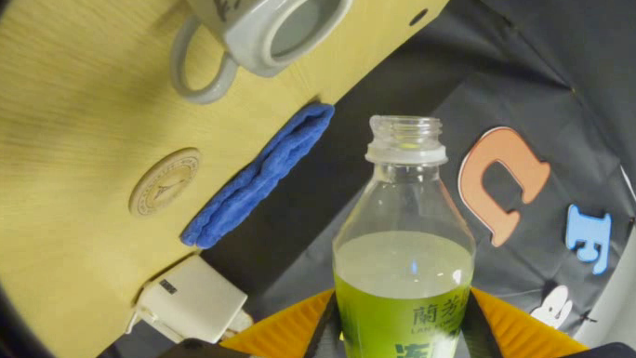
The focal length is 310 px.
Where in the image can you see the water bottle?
[404, 276]

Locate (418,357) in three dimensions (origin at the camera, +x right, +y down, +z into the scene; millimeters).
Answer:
(37, 92, 106)

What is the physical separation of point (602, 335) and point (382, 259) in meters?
2.737

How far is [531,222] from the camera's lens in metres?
0.770

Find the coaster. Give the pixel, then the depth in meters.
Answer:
(164,181), 0.269 meters

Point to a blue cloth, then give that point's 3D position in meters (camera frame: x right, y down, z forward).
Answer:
[258, 188], at (-0.102, 0.018, 0.495)

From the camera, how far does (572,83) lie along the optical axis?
0.717 m

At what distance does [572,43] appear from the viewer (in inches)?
22.86

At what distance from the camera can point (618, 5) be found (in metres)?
0.334

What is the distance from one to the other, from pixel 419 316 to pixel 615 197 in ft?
4.725

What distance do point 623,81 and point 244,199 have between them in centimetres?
114.1

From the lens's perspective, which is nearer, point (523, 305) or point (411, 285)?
point (411, 285)

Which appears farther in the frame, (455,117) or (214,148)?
(455,117)

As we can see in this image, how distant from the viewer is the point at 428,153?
11.1 cm

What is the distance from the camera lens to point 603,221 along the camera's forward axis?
823 mm

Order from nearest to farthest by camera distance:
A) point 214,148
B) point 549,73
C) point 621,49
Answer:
point 214,148
point 621,49
point 549,73

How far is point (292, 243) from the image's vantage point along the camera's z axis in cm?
68.9

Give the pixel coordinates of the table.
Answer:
(90, 99)

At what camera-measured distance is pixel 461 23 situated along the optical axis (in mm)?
739

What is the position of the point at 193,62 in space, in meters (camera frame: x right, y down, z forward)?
(-0.103, -0.095, 0.200)

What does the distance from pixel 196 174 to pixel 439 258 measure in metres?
0.324

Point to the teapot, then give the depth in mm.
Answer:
[266, 6], 78 mm
